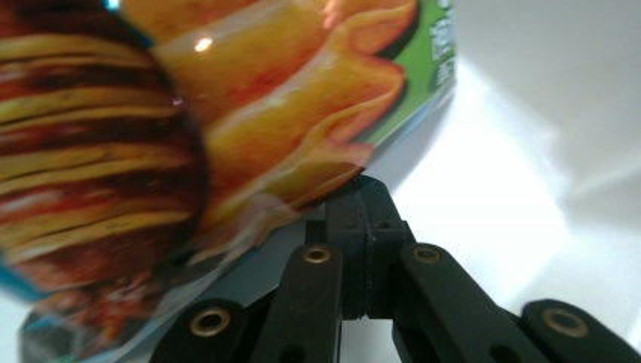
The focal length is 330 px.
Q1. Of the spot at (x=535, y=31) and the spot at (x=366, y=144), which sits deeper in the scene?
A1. the spot at (x=535, y=31)

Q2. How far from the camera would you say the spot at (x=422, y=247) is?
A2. around 7.6 cm

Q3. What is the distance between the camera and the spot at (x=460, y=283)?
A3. around 6.4 cm

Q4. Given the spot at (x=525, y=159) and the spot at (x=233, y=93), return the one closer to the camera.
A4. the spot at (x=233, y=93)

